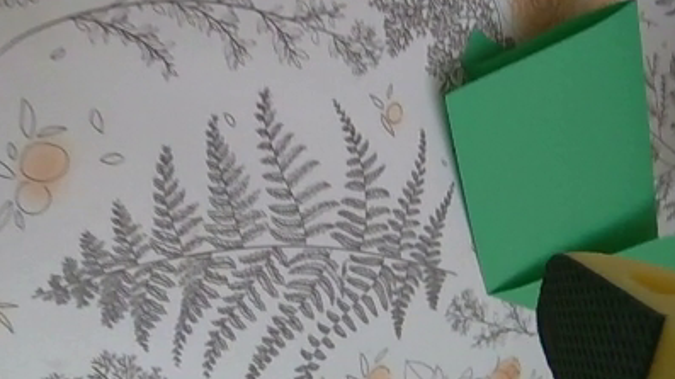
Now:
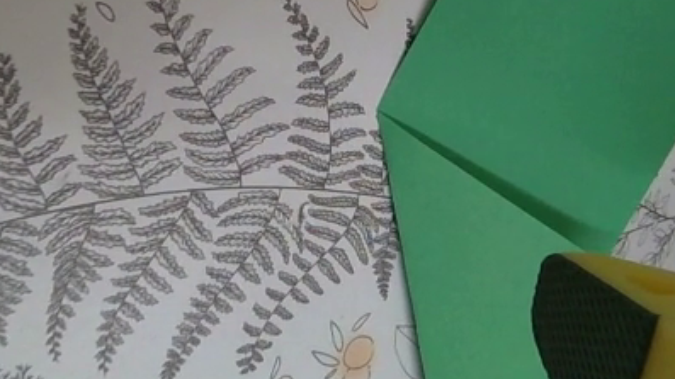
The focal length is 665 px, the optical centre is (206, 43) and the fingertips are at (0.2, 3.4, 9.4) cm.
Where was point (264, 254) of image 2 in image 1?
[317, 296]
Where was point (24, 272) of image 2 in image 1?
[164, 299]
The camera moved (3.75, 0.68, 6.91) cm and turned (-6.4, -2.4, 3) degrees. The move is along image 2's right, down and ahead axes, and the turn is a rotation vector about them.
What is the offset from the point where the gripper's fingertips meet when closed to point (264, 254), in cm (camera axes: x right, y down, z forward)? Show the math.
Same point in image 1: (317, 296)
Lens distortion: small
Corrected for the turn = (317, 296) rotated by (6.4, 2.4, -3) degrees = (352, 209)
Disparity in x = 352 - 264 = 88 px
Pixels from centre = 352 - 206 = 146 px
Depth = (focal length * move right - pixels from centre * move ahead) / disparity = (665 * 3.75 - 146 * 6.91) / 88 = (2493.75 - 1008.86) / 88 = 1484.89 / 88 = 16.9 cm
Right of the camera = (x - centre x) * depth / focal length = (264 - 206) * 16.9 / 665 = 1.5 cm
Down from the camera = (y - centre y) * depth / focal length = (254 - 43) * 16.9 / 665 = 5.4 cm
Offset = (right, down, depth) - fingertips = (1.5, 5.4, 16.9) - (0.2, 3.4, 9.4) = (1.3, 2.0, 7.5) cm
Between the fingers? no
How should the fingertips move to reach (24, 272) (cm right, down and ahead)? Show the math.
Same point in image 1: (164, 299)
Lens distortion: small
Corrected for the turn = (164, 299) rotated by (6.4, 2.4, -3) degrees = (204, 218)
Disparity in x = 204 - 24 = 180 px
Pixels from centre = 204 - 206 = -2 px
Depth = (focal length * move right - pixels from centre * move ahead) / disparity = (665 * 3.75 - (-2) * 6.91) / 180 = (2493.75 - (-13.82)) / 180 = 2507.57 / 180 = 13.9 cm
Right of the camera = (x - centre x) * depth / focal length = (24 - 206) * 13.9 / 665 = -3.8 cm
Down from the camera = (y - centre y) * depth / focal length = (272 - 43) * 13.9 / 665 = 4.8 cm
Offset = (right, down, depth) - fingertips = (-3.8, 4.8, 13.9) - (0.2, 3.4, 9.4) = (-4.0, 1.4, 4.5) cm
Between the fingers? no
